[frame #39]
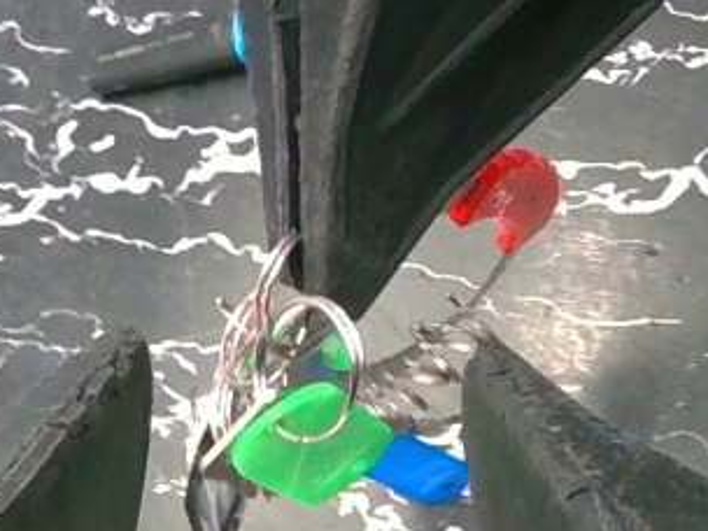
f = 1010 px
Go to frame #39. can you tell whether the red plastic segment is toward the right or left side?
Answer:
right
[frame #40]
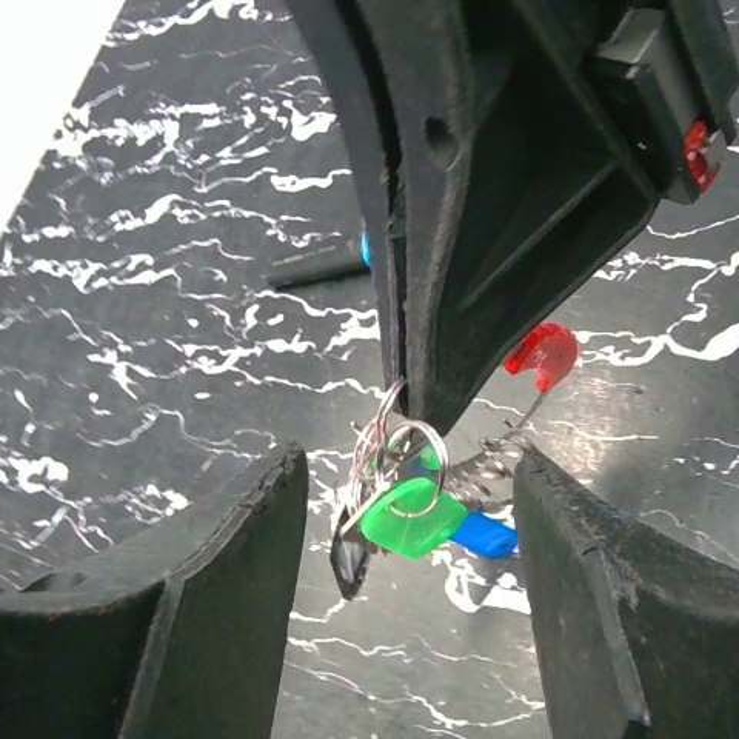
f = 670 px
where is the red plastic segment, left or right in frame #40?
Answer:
right
